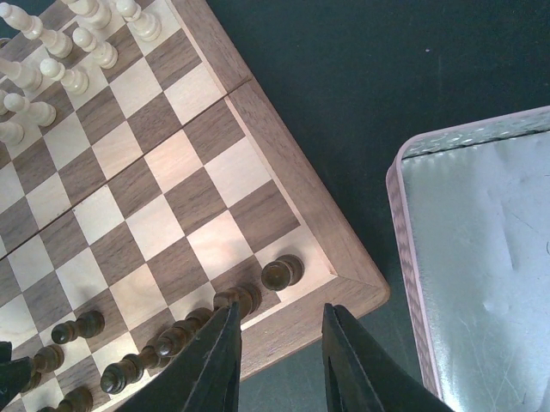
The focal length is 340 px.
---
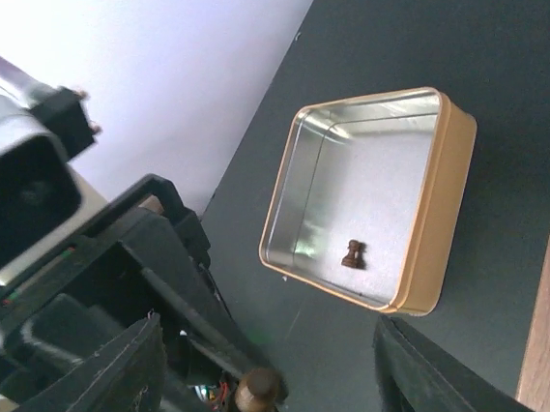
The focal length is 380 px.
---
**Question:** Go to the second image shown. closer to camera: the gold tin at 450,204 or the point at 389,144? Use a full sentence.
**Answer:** Out of the gold tin at 450,204 and the point at 389,144, closest to the camera is the gold tin at 450,204.

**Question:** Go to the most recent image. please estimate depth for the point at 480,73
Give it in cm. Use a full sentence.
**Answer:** Along the camera's viewing axis, the point at 480,73 is 33.4 cm out.

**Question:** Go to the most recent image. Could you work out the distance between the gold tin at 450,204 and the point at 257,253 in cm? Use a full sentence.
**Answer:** The vector from the gold tin at 450,204 to the point at 257,253 has a length of 27.9 cm.

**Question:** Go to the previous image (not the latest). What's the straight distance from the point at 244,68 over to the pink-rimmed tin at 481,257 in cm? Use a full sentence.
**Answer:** A string stretched from the point at 244,68 to the pink-rimmed tin at 481,257 would measure 16.9 cm.

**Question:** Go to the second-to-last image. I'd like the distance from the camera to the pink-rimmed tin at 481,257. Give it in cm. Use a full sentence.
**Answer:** The depth of the pink-rimmed tin at 481,257 is 17.7 cm.

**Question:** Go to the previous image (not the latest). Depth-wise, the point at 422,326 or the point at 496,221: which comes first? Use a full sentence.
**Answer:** When the point at 422,326 and the point at 496,221 are compared by distance to the camera, the closer is the point at 422,326.

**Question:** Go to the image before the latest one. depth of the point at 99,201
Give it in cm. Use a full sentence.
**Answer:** The point at 99,201 sits 21.3 cm from the camera.

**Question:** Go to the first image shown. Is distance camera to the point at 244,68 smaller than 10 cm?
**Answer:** no

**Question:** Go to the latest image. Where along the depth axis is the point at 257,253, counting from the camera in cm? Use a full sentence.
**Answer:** Looking through the camera, the point at 257,253 is about 52.4 cm away.

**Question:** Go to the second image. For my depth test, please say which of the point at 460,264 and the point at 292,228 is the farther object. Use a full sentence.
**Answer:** Between the point at 460,264 and the point at 292,228, the one lying at greater depth is the point at 292,228.

